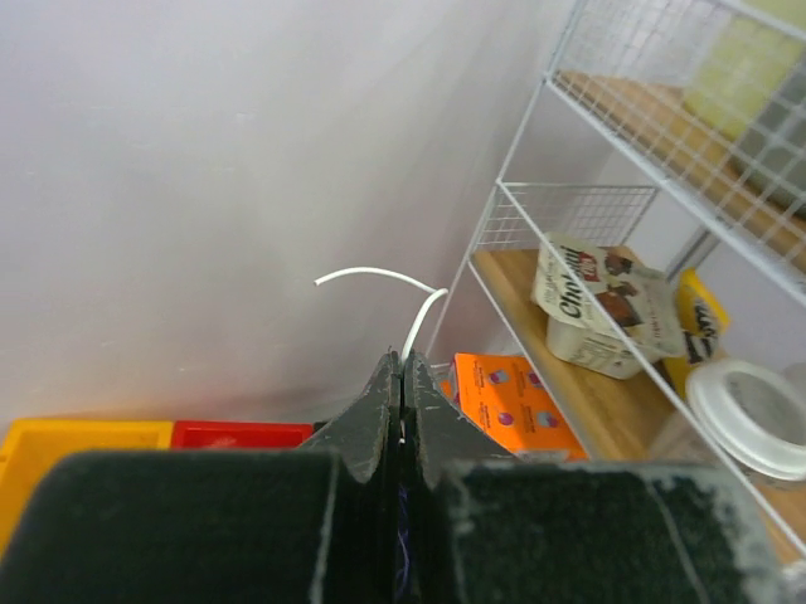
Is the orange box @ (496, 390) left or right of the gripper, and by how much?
8.6 cm to the right
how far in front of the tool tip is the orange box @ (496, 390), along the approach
approx. 16.2 cm
